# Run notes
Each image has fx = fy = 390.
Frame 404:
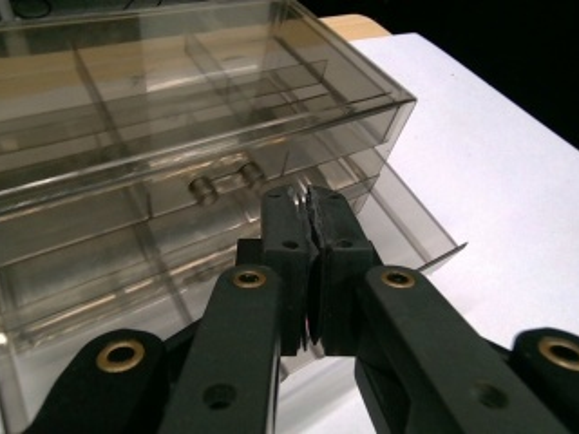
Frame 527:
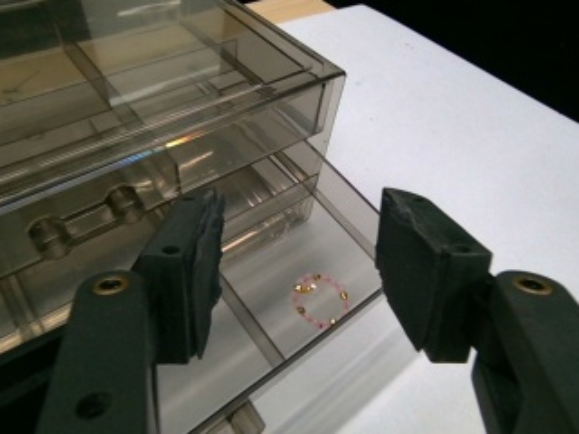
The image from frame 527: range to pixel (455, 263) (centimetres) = 8
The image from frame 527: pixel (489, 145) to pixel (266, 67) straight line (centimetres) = 21
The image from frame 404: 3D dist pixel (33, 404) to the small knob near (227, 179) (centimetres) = 14
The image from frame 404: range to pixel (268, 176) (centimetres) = 20
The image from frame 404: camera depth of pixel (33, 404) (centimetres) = 18
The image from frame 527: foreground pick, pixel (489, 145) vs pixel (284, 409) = pixel (284, 409)
